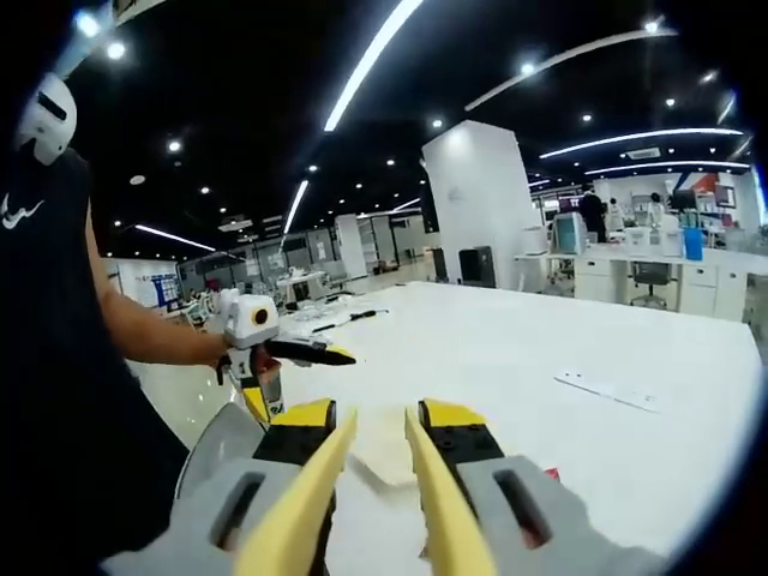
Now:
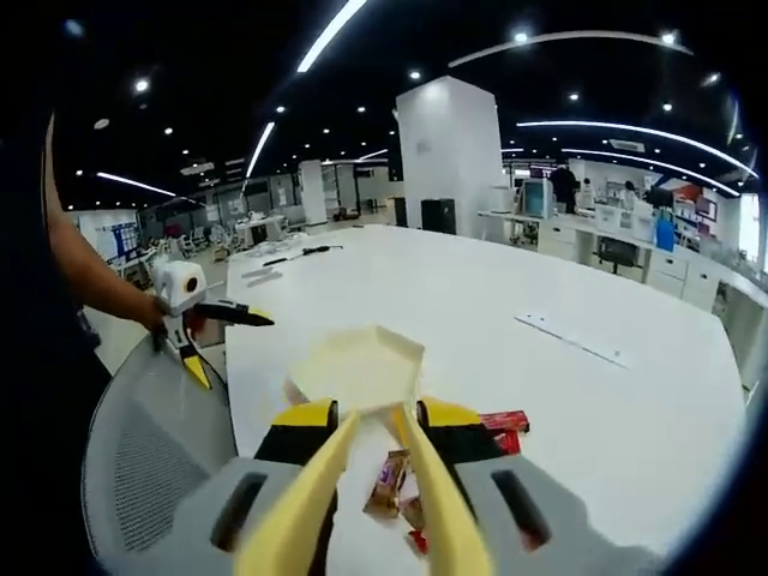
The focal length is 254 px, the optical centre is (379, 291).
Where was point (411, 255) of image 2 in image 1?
[454, 316]
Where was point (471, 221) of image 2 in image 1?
[508, 267]
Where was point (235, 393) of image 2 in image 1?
hidden
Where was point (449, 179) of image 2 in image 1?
[482, 226]
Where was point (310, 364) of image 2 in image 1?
[370, 438]
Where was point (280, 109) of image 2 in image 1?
[312, 168]
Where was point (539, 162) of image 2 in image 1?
[566, 190]
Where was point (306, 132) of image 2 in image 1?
[340, 188]
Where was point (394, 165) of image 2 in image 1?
[428, 215]
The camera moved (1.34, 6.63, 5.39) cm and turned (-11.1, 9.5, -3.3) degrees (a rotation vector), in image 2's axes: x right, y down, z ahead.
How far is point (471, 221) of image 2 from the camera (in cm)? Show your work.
Same point in image 1: (508, 267)
Lens distortion: too large to triangulate
Estimated depth ≈ 290.9 cm
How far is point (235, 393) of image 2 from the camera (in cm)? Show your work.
Same point in image 1: hidden, so can't triangulate
Estimated depth ≈ 36.1 cm
